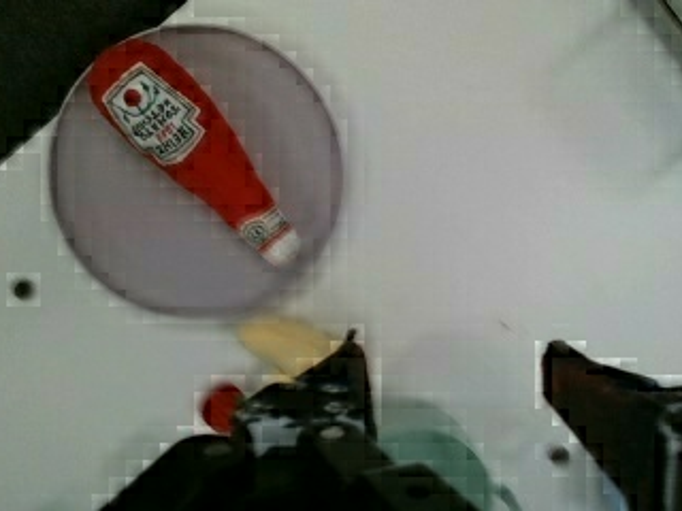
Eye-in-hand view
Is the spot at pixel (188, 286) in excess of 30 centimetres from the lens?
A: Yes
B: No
A
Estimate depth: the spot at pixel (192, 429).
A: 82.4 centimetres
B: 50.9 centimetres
B
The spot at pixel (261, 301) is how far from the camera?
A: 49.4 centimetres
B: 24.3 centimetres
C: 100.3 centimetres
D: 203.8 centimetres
A
